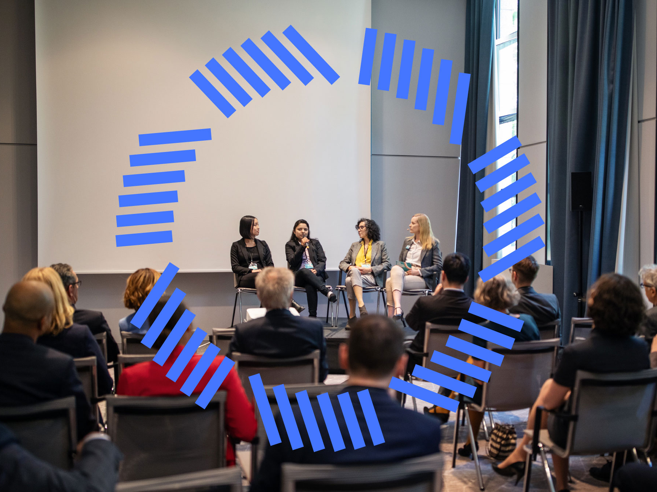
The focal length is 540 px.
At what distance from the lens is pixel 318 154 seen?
6725 millimetres

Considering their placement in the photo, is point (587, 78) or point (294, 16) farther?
point (294, 16)

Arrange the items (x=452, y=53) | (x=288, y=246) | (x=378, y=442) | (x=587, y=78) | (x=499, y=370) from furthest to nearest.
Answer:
(x=452, y=53) → (x=288, y=246) → (x=587, y=78) → (x=499, y=370) → (x=378, y=442)

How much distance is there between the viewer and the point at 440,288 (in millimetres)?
3794

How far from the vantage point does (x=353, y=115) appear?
6.80 metres

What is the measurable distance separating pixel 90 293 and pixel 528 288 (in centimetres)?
516

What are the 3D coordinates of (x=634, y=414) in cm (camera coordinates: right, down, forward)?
(132, 73, 234)

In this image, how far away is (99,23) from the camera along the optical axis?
613 cm

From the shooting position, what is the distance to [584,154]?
5.53 metres

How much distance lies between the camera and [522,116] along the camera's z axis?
6721mm

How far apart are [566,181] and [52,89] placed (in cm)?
576

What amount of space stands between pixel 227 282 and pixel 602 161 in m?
4.46

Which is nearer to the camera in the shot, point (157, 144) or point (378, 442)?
point (378, 442)

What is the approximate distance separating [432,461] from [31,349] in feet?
4.35

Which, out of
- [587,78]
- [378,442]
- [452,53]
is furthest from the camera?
[452,53]

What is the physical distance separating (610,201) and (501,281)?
2657 mm

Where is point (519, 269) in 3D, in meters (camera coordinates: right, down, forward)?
(1.26, 0.16, 3.59)

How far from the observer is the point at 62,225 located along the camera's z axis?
6.12m

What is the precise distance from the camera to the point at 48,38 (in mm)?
5990

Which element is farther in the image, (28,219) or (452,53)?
(452,53)

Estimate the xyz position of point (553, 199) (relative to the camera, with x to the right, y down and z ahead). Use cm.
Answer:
(242, -50, 585)

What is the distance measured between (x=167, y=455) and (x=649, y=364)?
2.01 m

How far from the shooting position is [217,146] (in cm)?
648
